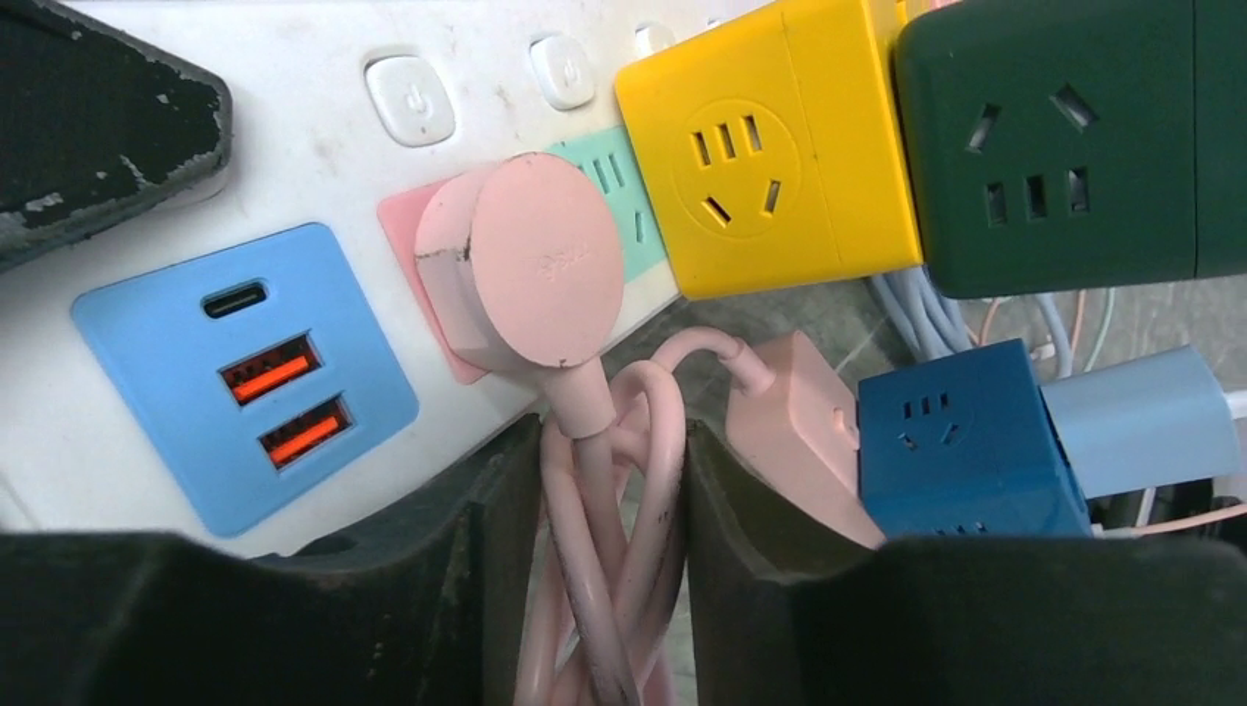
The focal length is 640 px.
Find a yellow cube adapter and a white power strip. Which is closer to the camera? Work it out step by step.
Yellow cube adapter: at (759, 106), depth ≈ 13.4 cm
White power strip: at (322, 162), depth ≈ 10.2 cm
Compare the depths: 10.2 < 13.4
Closer: white power strip
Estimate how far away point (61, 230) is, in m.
0.066
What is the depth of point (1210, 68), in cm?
9.8
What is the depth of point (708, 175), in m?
0.147
